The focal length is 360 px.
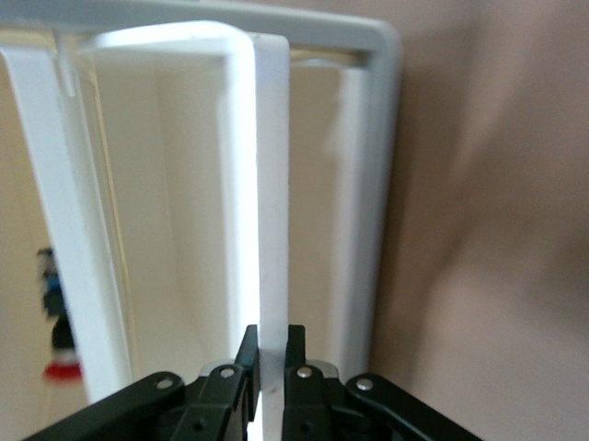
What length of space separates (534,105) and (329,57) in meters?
0.103

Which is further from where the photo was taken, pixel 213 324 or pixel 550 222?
pixel 213 324

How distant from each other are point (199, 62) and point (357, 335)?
18.5 centimetres

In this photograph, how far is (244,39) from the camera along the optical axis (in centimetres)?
10.2

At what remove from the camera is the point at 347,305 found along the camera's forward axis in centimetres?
22.3

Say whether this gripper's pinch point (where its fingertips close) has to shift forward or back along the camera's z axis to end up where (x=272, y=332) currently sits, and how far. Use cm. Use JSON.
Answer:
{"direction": "back", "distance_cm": 3.2}

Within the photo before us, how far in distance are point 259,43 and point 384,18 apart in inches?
4.89

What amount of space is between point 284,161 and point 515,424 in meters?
0.146

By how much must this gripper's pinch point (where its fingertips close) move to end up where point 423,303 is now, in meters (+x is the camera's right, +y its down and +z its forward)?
(0.078, -0.020, 0.025)

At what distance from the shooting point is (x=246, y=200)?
116mm

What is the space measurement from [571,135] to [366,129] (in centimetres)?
9.2

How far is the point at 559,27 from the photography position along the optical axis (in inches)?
4.70

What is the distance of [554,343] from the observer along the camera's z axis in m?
0.132

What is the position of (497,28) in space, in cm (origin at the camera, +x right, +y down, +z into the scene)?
(7.8, -7.7, 13.8)

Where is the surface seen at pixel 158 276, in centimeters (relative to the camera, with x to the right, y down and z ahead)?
(-17.9, 6.7, 46.0)

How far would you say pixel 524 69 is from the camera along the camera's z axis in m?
0.131

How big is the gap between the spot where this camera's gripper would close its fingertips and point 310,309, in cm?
10.2

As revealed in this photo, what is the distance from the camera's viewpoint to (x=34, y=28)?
4.61 inches

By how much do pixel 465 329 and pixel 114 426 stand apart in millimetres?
147

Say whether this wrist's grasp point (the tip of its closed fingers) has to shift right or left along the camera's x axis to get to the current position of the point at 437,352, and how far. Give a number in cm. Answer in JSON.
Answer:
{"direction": "right", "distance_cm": 8.3}

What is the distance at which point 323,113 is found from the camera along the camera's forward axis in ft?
0.744

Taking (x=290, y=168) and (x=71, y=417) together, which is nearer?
(x=71, y=417)

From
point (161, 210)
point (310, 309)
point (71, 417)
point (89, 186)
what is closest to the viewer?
point (71, 417)

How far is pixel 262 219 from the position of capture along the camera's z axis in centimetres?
11.5

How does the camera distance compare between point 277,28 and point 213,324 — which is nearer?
point 277,28

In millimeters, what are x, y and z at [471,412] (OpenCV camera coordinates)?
(83, 90, 168)

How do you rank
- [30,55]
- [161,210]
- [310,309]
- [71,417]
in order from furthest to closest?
1. [161,210]
2. [310,309]
3. [30,55]
4. [71,417]
